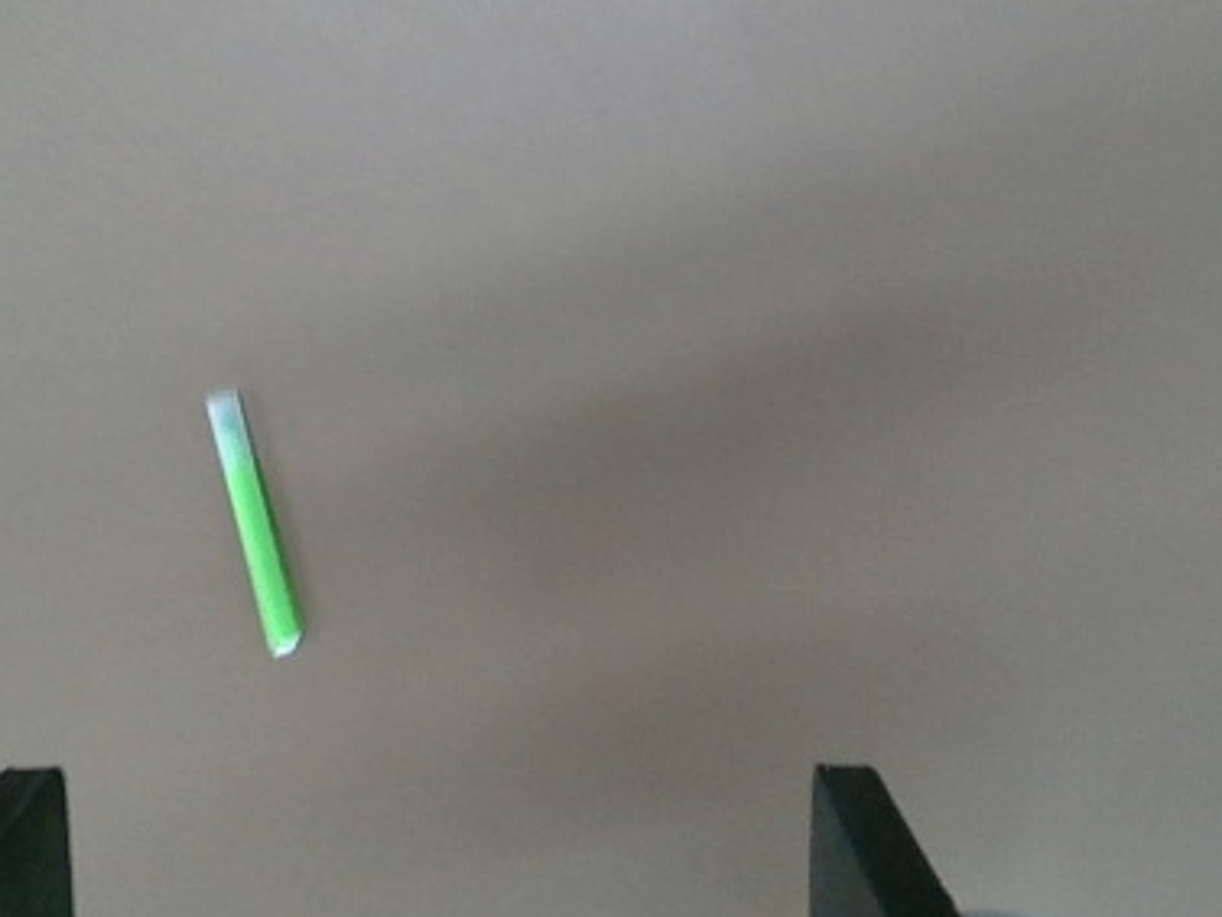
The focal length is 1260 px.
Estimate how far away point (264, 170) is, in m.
0.575
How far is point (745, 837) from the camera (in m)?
0.626
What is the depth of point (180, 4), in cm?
56.0
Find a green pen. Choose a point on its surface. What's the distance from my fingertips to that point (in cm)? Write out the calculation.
Where the fingertips would meet: pixel (444, 792), depth ≈ 16.4 cm
Green pen: pixel (255, 528), depth ≈ 61.2 cm
Ahead = object depth - fingertip depth = 61.2 - 16.4 = 44.8 cm
Right of the fingertips ≈ -12.0 cm
Down from the fingertips ≈ 4.1 cm
Straight-line distance = sqrt(ahead^2 + right^2 + down^2) = sqrt(44.8^2 + (-12.0)^2 + 4.1^2) = 46.6 cm
